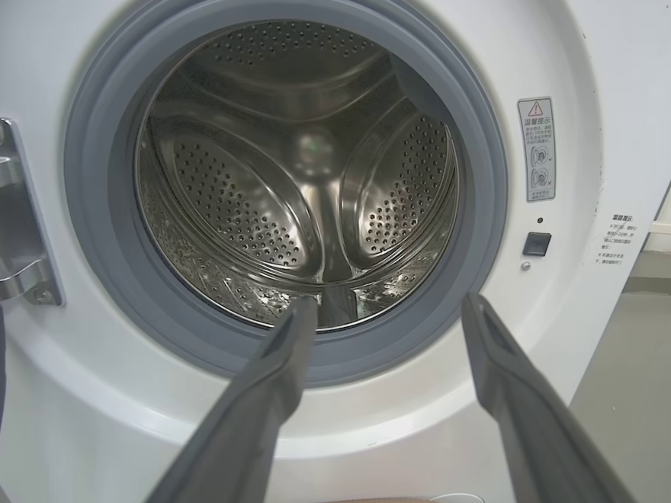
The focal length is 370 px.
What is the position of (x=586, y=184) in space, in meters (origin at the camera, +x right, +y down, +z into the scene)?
(0.191, -0.052, 0.260)

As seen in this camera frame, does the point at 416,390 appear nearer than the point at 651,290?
Yes

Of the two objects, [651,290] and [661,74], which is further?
[651,290]

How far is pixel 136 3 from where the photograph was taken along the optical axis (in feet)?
0.80

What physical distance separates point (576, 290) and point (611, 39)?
19.0 centimetres

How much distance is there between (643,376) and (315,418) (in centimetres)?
97.2

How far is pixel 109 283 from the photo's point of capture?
312mm

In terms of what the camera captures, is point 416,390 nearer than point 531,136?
No

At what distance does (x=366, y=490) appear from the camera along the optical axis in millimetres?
416

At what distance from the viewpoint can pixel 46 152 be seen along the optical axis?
271mm

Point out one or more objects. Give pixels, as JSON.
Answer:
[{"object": "grey rubber ring", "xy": [98, 209]}, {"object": "steel drum", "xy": [296, 178]}]

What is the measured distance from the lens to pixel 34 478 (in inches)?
15.09

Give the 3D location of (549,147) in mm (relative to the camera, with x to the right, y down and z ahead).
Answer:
(159, -78, 259)

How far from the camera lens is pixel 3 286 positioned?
272mm

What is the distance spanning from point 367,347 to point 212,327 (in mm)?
146

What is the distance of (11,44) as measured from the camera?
9.64 inches

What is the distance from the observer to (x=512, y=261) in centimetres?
30.2

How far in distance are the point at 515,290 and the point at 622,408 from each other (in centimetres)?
73.4
